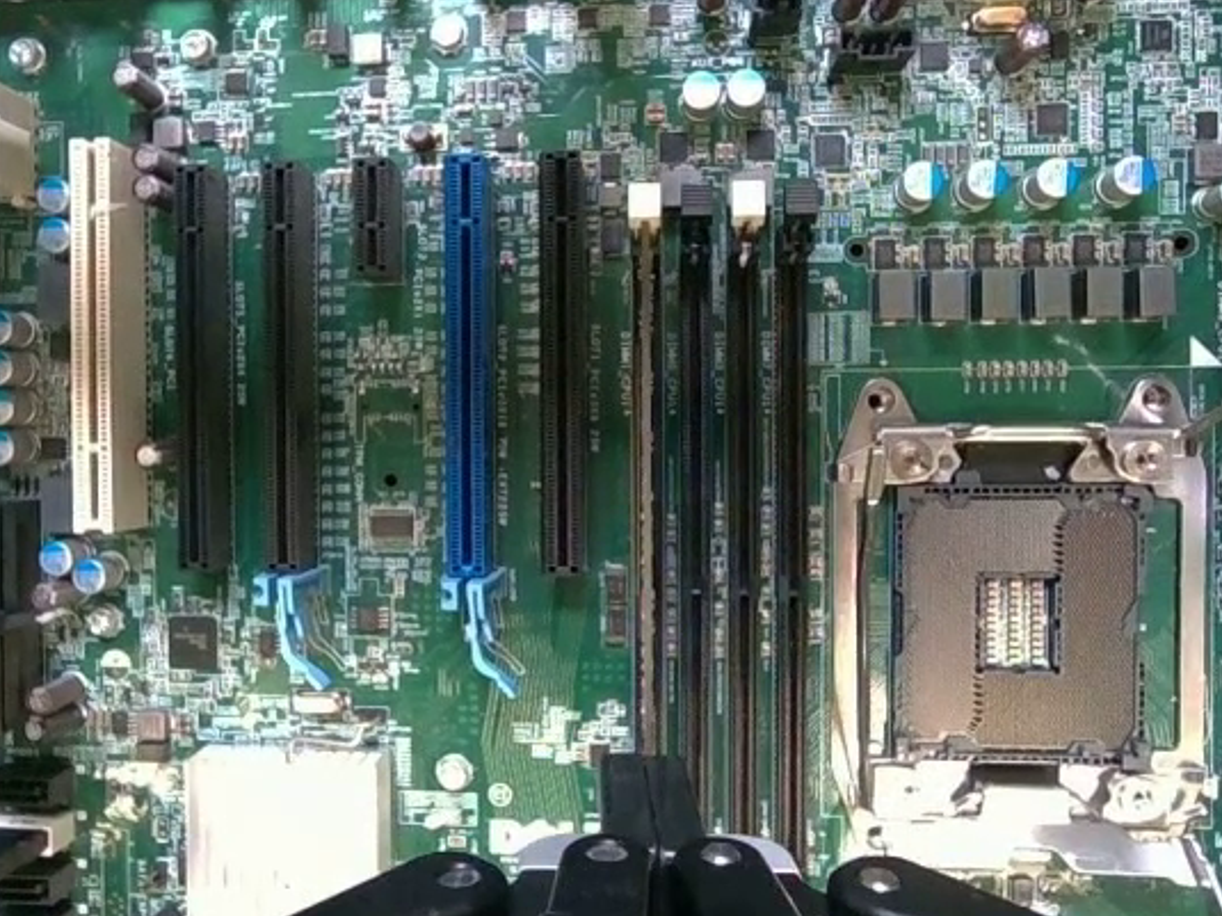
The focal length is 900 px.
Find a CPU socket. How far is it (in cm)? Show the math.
Location: (1022, 613)
Opposite edges: (1023, 426), (1023, 862)
Apparent size = 862 - 426 = 436 px
Physical size ≈ 8.9 cm
Depth = focal length * physical size / apparent size = 900 * 8.9 / 436 = 18.4 cm
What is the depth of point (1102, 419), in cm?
18.9
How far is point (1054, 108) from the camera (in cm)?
18.9
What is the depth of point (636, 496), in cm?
19.7
